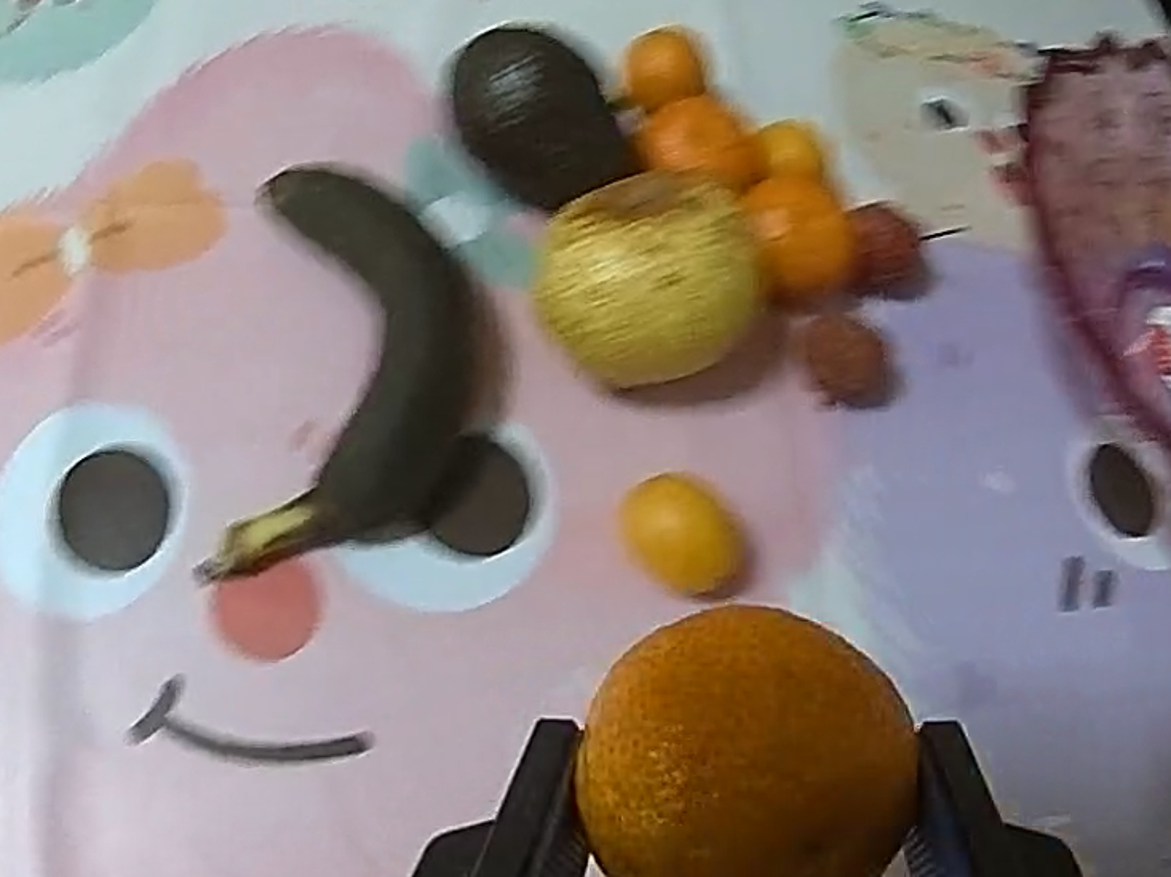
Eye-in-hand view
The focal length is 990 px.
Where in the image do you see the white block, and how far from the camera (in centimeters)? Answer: White block not visible
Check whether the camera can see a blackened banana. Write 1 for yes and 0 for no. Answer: 1
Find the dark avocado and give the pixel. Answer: (x=535, y=117)
